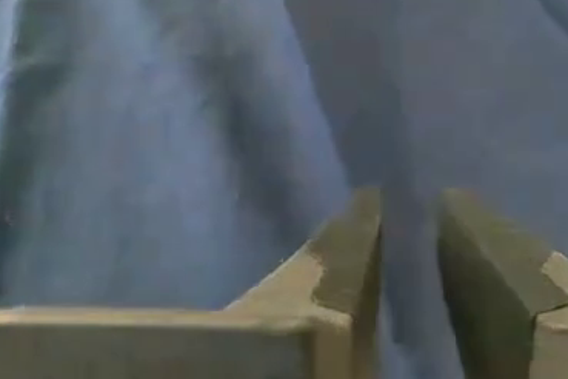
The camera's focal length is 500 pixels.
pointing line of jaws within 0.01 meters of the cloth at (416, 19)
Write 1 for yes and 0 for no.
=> 0
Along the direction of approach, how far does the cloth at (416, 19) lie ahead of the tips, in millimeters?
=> 111 millimeters.
